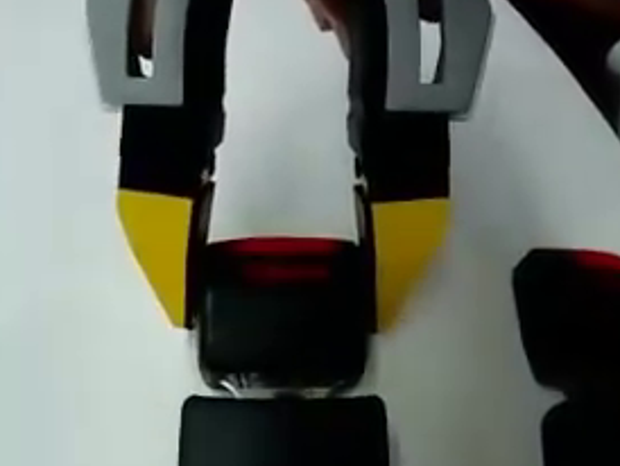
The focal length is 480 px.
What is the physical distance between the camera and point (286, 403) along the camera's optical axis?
0.361 ft

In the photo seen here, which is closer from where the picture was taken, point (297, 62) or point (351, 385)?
point (351, 385)

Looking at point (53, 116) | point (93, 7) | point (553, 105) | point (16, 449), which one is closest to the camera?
point (93, 7)

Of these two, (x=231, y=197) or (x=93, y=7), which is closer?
(x=93, y=7)

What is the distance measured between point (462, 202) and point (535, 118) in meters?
0.094

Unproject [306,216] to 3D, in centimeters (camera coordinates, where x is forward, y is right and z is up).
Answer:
(19.1, -0.1, 0.7)

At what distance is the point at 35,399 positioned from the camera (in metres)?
0.138

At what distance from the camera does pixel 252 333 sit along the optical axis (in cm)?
12.9

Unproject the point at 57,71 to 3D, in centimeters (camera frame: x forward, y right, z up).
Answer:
(25.8, -15.3, 10.7)

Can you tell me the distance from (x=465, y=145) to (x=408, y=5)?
13.6 cm

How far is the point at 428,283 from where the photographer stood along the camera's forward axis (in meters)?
0.176

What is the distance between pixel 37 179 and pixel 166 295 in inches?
4.74

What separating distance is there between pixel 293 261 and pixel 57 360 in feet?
0.300

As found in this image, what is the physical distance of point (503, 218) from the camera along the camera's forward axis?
199 millimetres

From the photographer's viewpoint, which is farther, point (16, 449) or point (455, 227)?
point (455, 227)

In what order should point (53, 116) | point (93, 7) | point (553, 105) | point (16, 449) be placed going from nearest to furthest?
1. point (93, 7)
2. point (16, 449)
3. point (53, 116)
4. point (553, 105)

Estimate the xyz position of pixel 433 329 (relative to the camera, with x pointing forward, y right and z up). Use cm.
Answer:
(16.4, 4.4, -3.3)

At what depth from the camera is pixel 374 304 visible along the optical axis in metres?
0.136

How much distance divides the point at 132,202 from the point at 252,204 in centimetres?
8.0

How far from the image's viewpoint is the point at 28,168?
20.5 cm

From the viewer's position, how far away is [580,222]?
0.203m

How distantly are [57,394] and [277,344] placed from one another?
0.081 m

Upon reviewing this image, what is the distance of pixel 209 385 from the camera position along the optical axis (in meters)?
0.137
